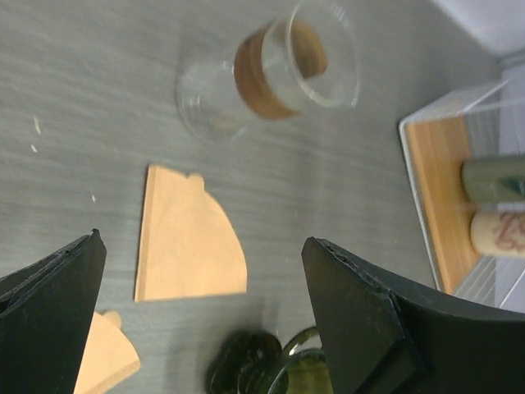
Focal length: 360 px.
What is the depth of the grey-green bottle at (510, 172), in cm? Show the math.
True size ≈ 7.4 cm
Edge pixels: (510, 155), (511, 201)
Size in pixels = √((511 - 510)² + (201 - 155)²) = 46 px
Distance from the camera = focal length · true size / size in pixels = 360 · 7.4 / 46 = 57.9 cm
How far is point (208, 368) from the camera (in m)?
0.33
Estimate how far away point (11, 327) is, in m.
0.08
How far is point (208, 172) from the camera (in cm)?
33.9
